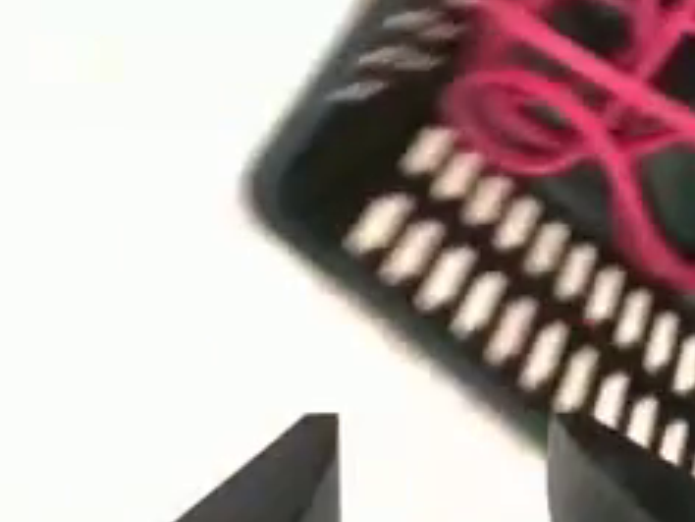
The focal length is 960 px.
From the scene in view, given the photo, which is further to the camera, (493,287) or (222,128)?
(222,128)

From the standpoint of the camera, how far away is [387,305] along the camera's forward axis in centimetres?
14.5

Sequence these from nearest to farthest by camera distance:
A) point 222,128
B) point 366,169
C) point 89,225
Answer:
point 366,169 < point 222,128 < point 89,225

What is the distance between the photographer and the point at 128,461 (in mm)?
260

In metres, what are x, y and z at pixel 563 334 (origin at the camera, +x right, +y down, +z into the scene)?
(0.036, 0.012, 0.159)

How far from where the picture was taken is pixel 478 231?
6.38 inches

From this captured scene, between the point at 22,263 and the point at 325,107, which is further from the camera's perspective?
the point at 22,263

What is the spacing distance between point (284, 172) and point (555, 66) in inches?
2.10

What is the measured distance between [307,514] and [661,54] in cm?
10.9

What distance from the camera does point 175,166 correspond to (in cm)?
21.0

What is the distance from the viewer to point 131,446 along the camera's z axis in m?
0.26

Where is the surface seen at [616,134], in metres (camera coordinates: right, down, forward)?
(0.047, -0.022, 0.166)

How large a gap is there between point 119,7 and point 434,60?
77 millimetres

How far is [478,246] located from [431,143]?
2.0 cm

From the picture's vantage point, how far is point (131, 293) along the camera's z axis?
23.1 cm

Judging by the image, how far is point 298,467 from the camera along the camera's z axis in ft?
0.29

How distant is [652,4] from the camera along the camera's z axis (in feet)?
0.50

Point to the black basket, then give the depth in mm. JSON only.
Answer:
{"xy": [596, 361], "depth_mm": 159}
